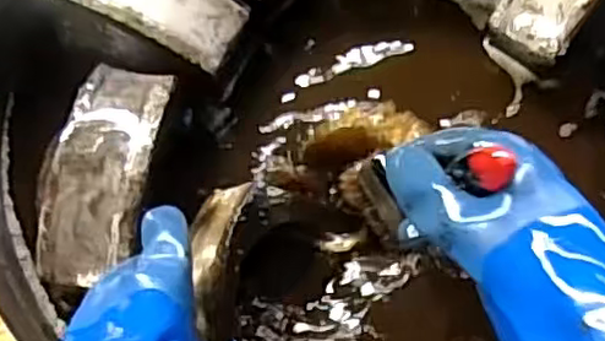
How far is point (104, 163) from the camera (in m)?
0.499
